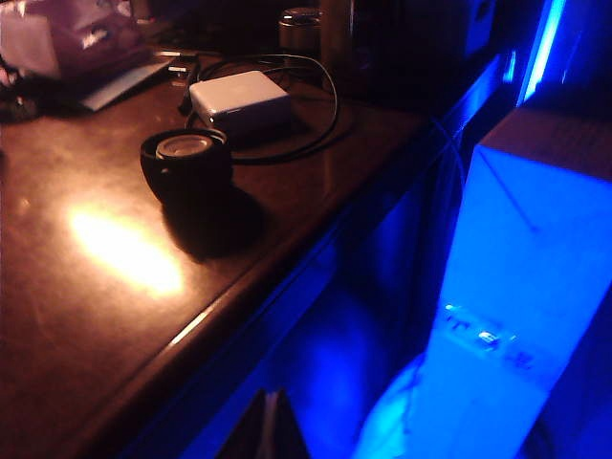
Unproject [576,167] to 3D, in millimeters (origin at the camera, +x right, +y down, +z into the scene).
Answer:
(177, -40, 292)

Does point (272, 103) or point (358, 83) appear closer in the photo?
point (272, 103)

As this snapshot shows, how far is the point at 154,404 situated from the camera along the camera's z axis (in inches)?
8.19

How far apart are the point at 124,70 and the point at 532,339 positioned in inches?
20.92

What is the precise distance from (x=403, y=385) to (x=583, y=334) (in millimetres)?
630

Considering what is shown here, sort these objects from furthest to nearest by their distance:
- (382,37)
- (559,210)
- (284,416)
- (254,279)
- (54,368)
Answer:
1. (382,37)
2. (559,210)
3. (254,279)
4. (54,368)
5. (284,416)

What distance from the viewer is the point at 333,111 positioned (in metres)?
0.447

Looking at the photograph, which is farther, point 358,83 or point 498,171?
point 358,83

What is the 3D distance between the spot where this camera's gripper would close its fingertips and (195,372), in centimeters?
14.4

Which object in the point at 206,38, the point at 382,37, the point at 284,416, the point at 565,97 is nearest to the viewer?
the point at 284,416

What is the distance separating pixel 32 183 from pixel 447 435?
1.696 ft

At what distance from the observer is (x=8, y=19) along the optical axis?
476 millimetres

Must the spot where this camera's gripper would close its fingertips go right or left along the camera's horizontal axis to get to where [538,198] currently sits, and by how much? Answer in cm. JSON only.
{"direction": "right", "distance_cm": 16.9}

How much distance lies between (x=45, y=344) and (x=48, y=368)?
1.7 cm

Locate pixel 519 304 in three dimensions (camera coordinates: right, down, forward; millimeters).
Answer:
(171, 63, 359)

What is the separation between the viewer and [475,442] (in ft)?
1.634

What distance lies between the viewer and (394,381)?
951 mm

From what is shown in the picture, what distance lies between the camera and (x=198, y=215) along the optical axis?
0.315 metres

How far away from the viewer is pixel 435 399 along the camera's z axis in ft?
1.653

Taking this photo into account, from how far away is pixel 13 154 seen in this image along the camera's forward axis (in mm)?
404

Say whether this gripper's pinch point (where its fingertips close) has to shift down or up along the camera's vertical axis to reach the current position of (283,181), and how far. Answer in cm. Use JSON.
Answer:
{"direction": "up", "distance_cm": 7.5}

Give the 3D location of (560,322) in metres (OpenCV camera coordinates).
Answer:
(0.196, 0.075, 0.344)

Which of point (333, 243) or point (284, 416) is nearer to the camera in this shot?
point (284, 416)

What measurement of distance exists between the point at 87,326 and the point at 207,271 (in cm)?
7.1

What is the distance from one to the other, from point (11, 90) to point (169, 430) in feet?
1.583

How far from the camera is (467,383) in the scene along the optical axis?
45.3 centimetres

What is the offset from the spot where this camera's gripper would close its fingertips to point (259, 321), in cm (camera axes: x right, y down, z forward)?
(-2.2, 1.9, 16.7)
